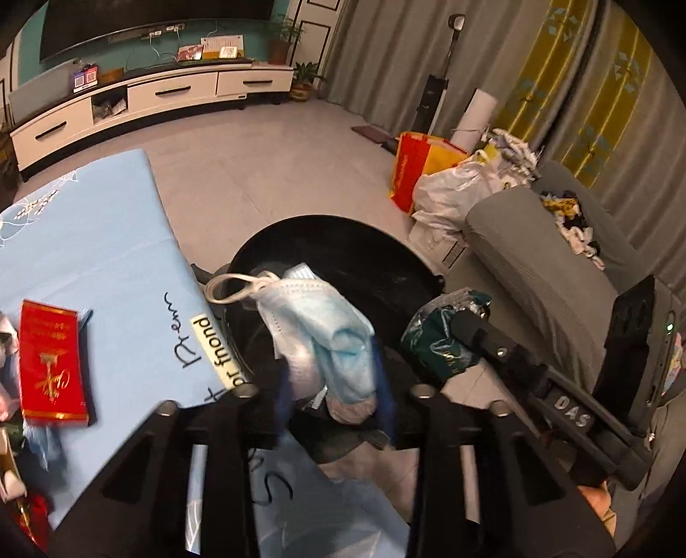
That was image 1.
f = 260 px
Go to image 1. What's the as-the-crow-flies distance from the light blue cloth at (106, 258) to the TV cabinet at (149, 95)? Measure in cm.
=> roughly 157.8 centimeters
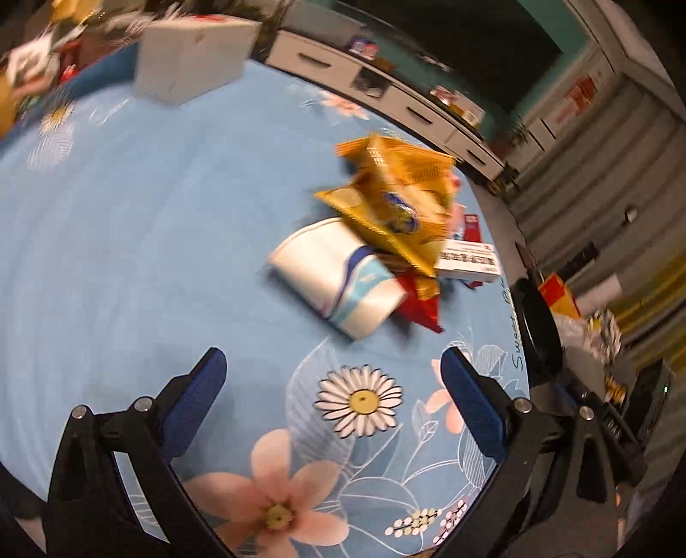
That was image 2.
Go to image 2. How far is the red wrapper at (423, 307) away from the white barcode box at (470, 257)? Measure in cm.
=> Around 7.8 centimeters, point to point.
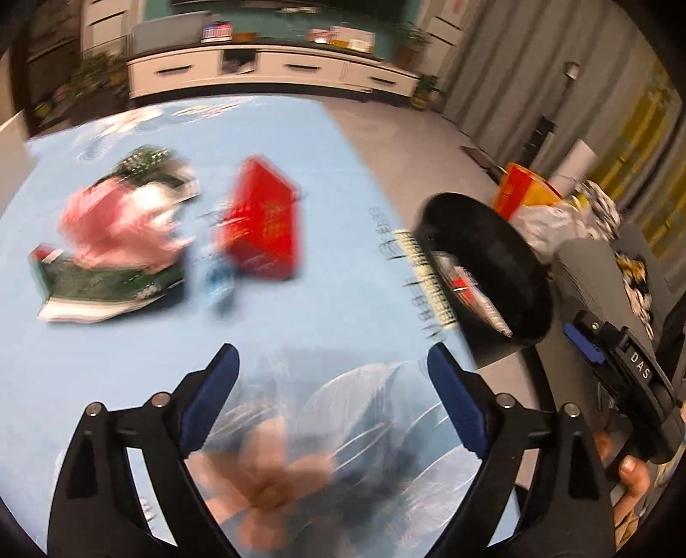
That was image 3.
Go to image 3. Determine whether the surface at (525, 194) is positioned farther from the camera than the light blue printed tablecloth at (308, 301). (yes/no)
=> Yes
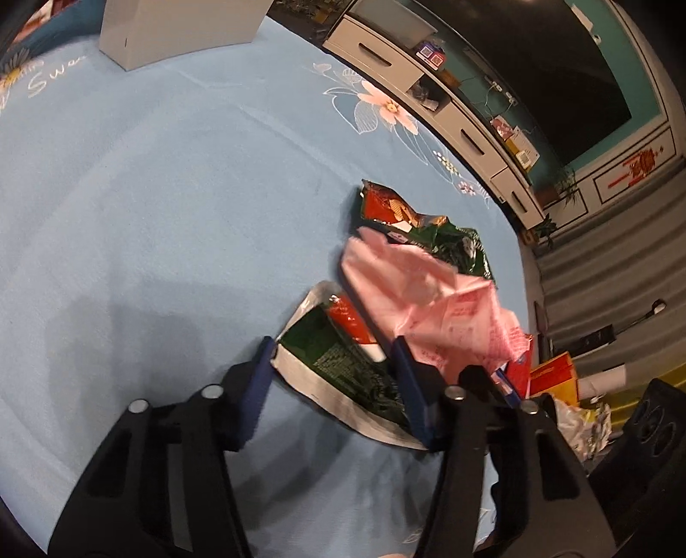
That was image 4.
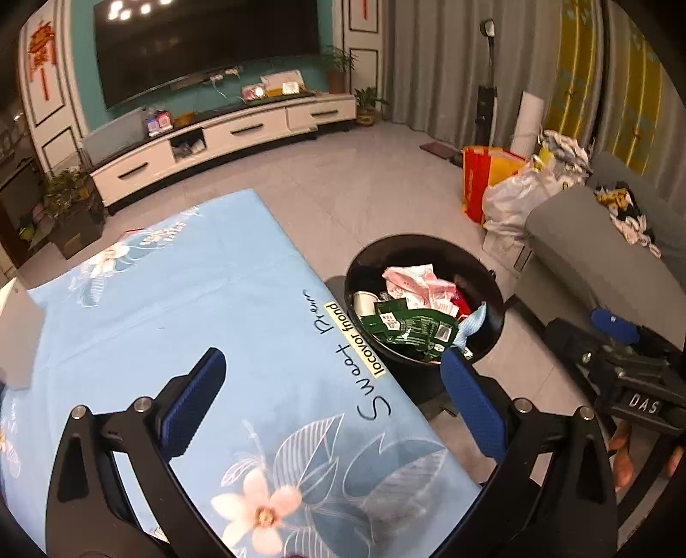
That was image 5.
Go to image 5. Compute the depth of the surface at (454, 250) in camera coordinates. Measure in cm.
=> The surface at (454, 250) sits about 38.1 centimeters away.
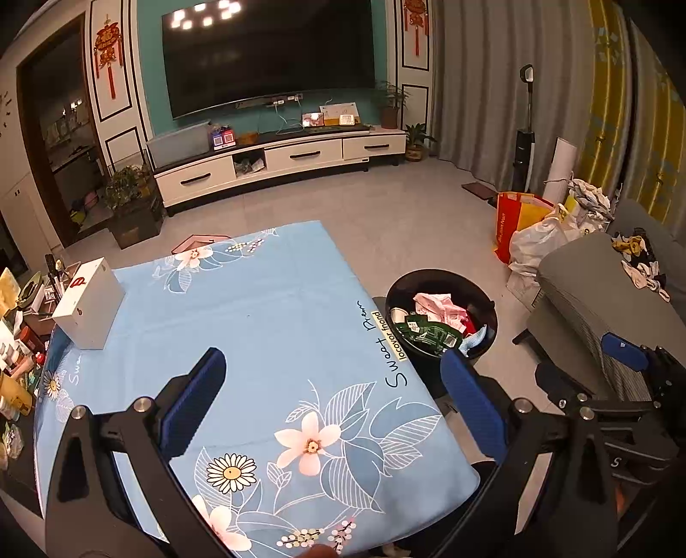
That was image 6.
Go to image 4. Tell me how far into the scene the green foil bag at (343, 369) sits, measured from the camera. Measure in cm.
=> The depth is 12.1 centimeters.
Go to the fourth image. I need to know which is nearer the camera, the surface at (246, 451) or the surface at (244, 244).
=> Looks like the surface at (246, 451).
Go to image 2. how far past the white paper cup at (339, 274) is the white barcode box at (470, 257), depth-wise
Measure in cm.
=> It's 5.1 centimeters farther away.
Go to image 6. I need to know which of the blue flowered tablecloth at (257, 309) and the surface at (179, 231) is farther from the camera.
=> That's the surface at (179, 231).
